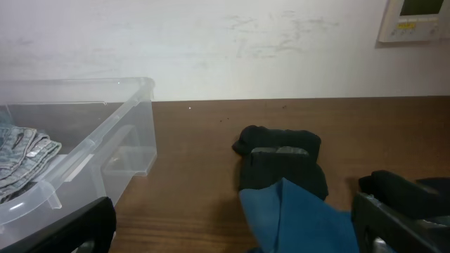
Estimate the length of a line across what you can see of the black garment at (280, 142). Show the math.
Actual size ≈ 14.0 cm
Opposite edges: (238, 139), (319, 146)
Size in pixels = √((319 - 238)² + (146 - 139)²) = 81 px
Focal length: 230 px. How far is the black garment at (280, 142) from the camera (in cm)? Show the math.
Distance from the camera = focal length × actual size / size in pixels = 230 × 14.0 / 81 = 39.8 cm
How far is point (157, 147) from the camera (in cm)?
44.3
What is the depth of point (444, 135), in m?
0.439
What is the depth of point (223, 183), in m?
0.352
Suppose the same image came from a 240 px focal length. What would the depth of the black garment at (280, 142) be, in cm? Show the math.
Distance from the camera = focal length × actual size / size in pixels = 240 × 14.0 / 81 = 41.5 cm
